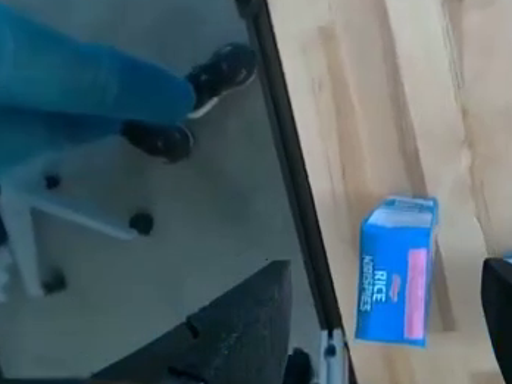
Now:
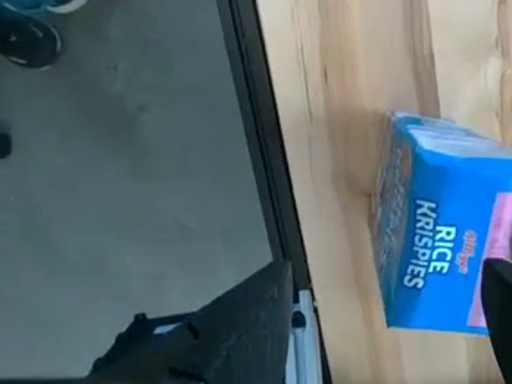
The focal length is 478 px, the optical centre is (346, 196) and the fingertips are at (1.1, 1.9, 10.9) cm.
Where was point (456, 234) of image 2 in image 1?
[387, 275]
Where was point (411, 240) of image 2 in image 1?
[361, 280]
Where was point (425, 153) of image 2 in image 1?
[366, 225]
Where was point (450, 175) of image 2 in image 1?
[380, 238]
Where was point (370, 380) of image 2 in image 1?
out of view
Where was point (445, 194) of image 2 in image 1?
[377, 250]
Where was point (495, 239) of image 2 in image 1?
[413, 278]
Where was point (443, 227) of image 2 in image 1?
[378, 271]
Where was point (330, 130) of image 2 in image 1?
[349, 209]
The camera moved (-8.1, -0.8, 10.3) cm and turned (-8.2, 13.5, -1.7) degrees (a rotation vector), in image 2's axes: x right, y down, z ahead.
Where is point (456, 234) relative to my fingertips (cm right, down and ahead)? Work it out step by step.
Same point in image 1: (387, 275)
Lens distortion: small
Corrected for the turn = (387, 275) rotated by (8.2, -13.5, 1.7) degrees = (272, 205)
Shift in x = 272 − 456 = -184 px
Pixels from centre = 272 − 346 = -74 px
Depth = (focal length × move right − pixels from centre × move ahead) / shift = (478 × (-8.1) − (-74) × 10.3) / (-184) = (-3871.8 − (-762.2)) / (-184) = -3109.6 / (-184) = 16.9 cm
Right of the camera = (x − centre x) × depth / focal length = (456 − 346) × 16.9 / 478 = 3.9 cm
Down from the camera = (y − centre y) × depth / focal length = (234 − 196) × 16.9 / 478 = 1.3 cm
Offset = (right, down, depth) − fingertips = (3.9, 1.3, 16.9) − (1.1, 1.9, 10.9) = (2.8, -0.6, 6.0) cm
Between the fingers? no
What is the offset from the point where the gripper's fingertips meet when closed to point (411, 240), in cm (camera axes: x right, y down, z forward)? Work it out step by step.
Same point in image 1: (361, 280)
Lens distortion: small
Corrected for the turn = (361, 280) rotated by (8.2, -13.5, 1.7) degrees = (246, 210)
Shift in x = 246 − 411 = -165 px
Pixels from centre = 246 − 346 = -100 px
Depth = (focal length × move right − pixels from centre × move ahead) / shift = (478 × (-8.1) − (-100) × 10.3) / (-165) = (-3871.8 − (-1030)) / (-165) = -2841.8 / (-165) = 17.2 cm
Right of the camera = (x − centre x) × depth / focal length = (411 − 346) × 17.2 / 478 = 2.3 cm
Down from the camera = (y − centre y) × depth / focal length = (240 − 196) × 17.2 / 478 = 1.6 cm
Offset = (right, down, depth) − fingertips = (2.3, 1.6, 17.2) − (1.1, 1.9, 10.9) = (1.2, -0.3, 6.3) cm
Between the fingers? no
